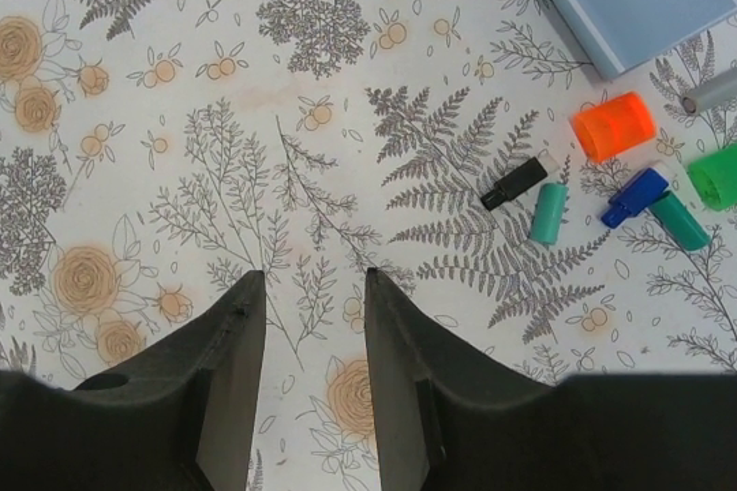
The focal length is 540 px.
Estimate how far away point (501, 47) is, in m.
0.283
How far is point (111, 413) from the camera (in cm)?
4.4
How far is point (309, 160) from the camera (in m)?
0.293
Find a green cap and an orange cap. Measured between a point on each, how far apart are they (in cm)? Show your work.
Green cap: at (669, 209), depth ≈ 26.0 cm
Orange cap: at (614, 126), depth ≈ 26.2 cm
Difference in the image plane ≈ 4.8 cm
Depth difference = 26.2 − 26.0 = 0.2 cm
Total distance = √(difference in the image plane² + depth difference²) = √(4.8² + 0.2²) = 4.8 cm
